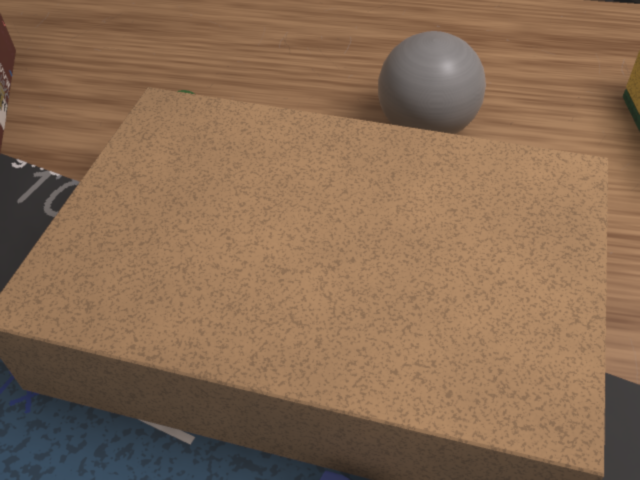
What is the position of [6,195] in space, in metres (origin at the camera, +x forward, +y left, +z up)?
(0.366, 0.165, 0.023)

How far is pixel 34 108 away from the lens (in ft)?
1.359

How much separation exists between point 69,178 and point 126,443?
0.531 ft

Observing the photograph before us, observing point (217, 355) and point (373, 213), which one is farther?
point (373, 213)

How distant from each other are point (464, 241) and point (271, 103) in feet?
0.598

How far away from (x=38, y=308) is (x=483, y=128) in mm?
253

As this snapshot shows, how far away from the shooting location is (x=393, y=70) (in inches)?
13.90

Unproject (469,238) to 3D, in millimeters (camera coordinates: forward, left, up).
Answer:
(273, -59, 1)

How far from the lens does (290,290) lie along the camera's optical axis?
0.259 meters

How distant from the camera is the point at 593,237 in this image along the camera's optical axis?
271mm

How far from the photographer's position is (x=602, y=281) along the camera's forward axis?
0.257m

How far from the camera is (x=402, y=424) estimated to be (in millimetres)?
222

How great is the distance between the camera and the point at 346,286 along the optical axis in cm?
25.9

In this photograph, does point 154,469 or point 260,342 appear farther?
point 154,469

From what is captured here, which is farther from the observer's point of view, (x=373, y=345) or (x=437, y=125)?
(x=437, y=125)

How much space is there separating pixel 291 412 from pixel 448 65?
194 millimetres

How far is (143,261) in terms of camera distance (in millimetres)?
270
